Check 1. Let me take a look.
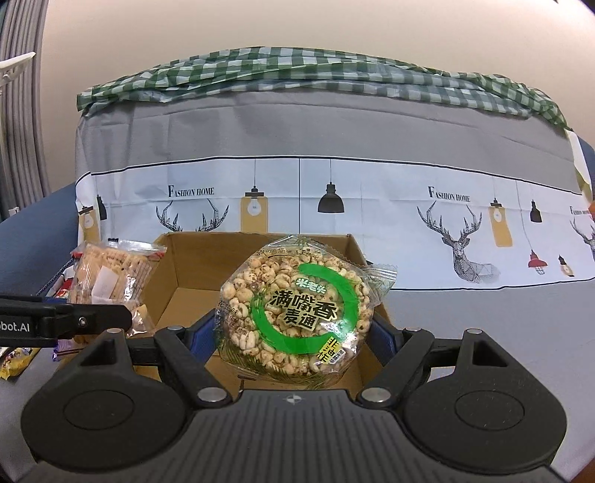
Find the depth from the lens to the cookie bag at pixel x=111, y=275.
16.2 centimeters

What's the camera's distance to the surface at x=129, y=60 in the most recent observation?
61.6 centimeters

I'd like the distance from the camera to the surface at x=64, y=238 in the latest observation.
45.5 centimeters

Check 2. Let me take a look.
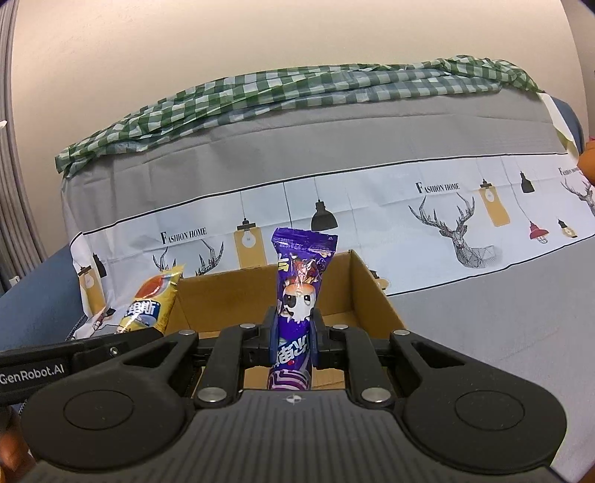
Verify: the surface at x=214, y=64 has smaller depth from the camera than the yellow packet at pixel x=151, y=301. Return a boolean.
false

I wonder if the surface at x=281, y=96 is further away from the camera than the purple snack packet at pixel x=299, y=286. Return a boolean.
true

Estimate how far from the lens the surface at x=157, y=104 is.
65.9 centimeters

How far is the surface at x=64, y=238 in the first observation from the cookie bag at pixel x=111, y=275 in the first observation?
48.2 centimeters

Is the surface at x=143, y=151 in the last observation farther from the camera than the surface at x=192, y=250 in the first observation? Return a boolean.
true

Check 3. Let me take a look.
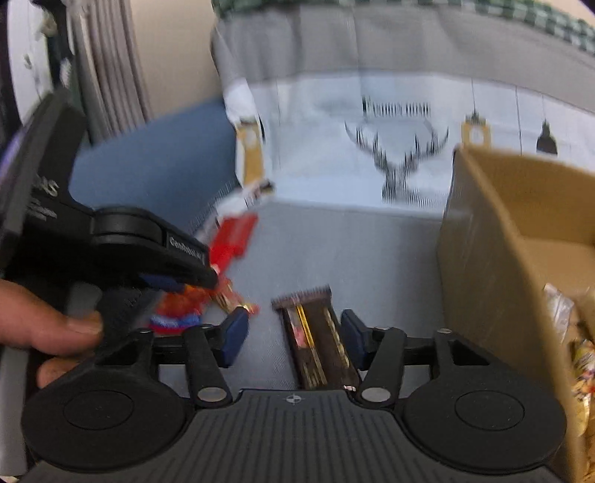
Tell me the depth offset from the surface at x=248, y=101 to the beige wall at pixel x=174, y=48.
18.7 centimeters

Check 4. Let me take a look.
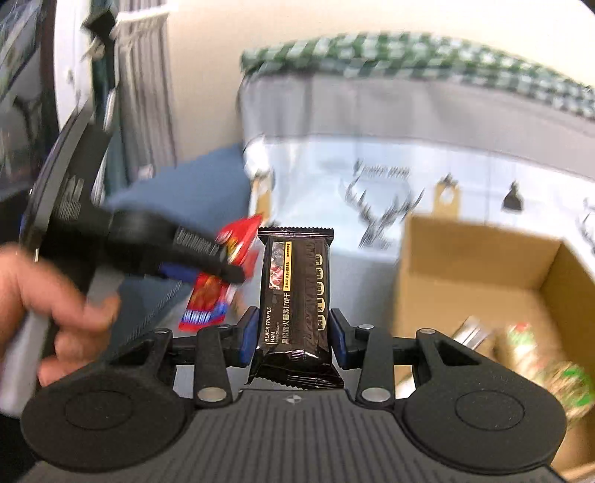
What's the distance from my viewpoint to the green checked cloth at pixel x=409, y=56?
47.9 centimeters

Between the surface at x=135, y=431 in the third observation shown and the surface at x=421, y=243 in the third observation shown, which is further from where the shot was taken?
the surface at x=421, y=243 in the third observation shown

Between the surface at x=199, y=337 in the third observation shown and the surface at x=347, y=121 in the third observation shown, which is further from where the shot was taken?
the surface at x=347, y=121 in the third observation shown

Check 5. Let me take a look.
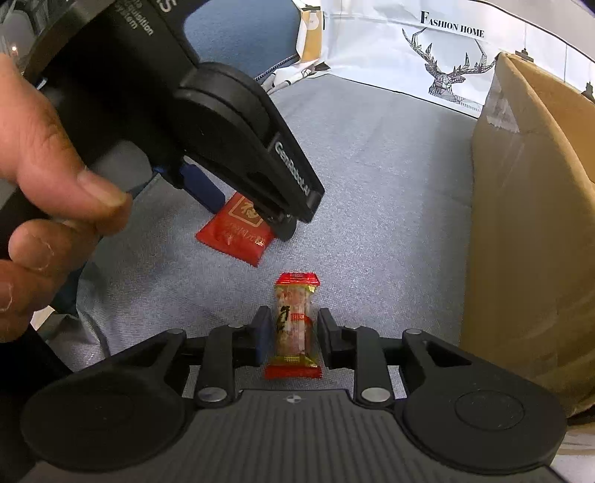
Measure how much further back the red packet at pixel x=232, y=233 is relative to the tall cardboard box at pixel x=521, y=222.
9.1 centimeters

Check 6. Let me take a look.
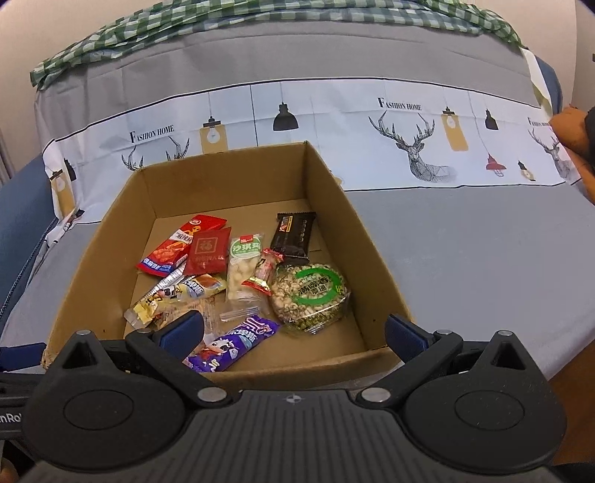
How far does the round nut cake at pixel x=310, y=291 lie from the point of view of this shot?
28.0 centimeters

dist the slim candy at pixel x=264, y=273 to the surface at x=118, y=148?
56.4 centimeters

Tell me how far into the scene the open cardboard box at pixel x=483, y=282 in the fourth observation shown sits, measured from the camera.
37.1 centimeters

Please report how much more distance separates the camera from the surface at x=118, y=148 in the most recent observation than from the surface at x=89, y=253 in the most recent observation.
31.5 centimeters

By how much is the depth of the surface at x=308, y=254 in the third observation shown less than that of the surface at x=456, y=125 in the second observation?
27.4 centimeters

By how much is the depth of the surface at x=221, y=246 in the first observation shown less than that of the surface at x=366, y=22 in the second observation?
24.2 centimeters

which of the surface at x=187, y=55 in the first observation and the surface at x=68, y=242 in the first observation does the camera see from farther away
the surface at x=187, y=55 in the first observation

